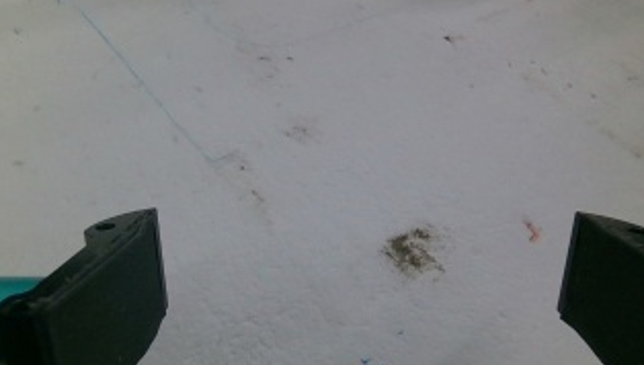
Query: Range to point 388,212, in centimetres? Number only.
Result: 18.1
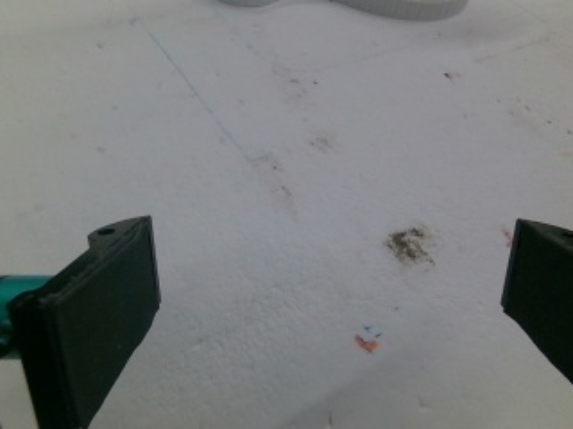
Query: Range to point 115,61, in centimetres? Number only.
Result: 23.2
